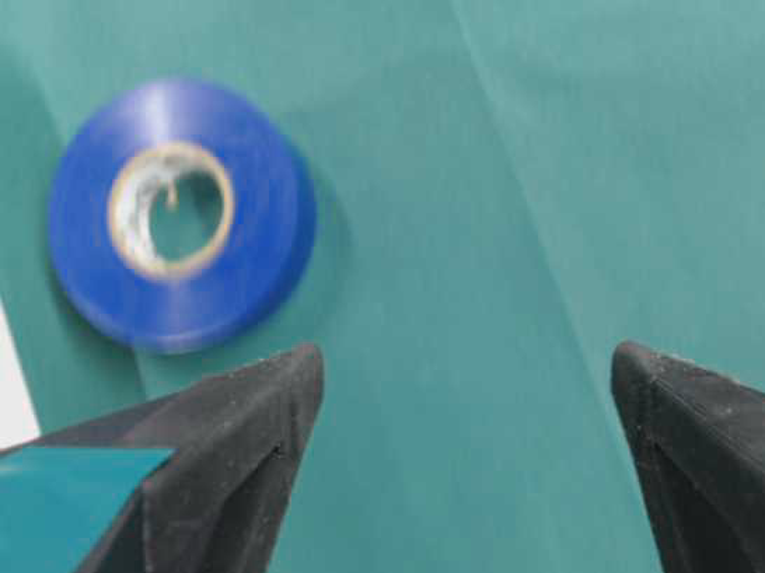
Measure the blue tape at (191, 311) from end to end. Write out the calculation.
True span ≈ 7.6 cm
Edges: (70, 296), (282, 137)
Span in the image = √((282 − 70)² + (296 − 137)²) = 265 px
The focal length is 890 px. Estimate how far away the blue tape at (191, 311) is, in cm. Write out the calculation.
Distance = focal length × true span ÷ span in the image = 890 × 7.6 ÷ 265 = 25.5 cm
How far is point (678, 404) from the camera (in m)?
0.126
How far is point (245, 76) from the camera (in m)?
0.273
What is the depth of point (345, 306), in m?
0.261
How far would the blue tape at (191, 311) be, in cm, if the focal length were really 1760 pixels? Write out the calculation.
Distance = focal length × true span ÷ span in the image = 1760 × 7.6 ÷ 265 = 50.5 cm
